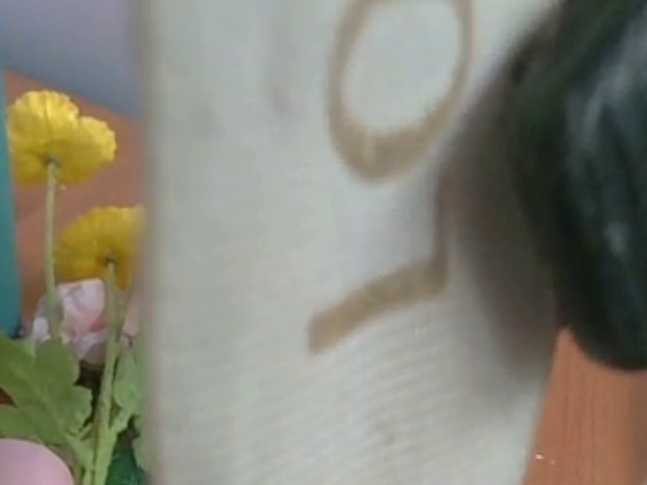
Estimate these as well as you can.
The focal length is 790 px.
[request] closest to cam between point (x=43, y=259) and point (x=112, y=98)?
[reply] Point (x=43, y=259).
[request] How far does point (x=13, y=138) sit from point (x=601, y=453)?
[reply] 39.8 centimeters.
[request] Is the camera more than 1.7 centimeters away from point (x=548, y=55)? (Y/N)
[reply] Y.
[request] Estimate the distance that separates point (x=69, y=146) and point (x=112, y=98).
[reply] 30.3 centimeters.
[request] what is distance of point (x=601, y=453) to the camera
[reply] 48.4 centimeters.
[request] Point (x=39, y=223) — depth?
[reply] 55.2 centimeters.
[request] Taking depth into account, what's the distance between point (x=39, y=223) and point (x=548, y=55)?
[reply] 55.1 centimeters.
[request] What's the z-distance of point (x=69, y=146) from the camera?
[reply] 47.8 centimeters.
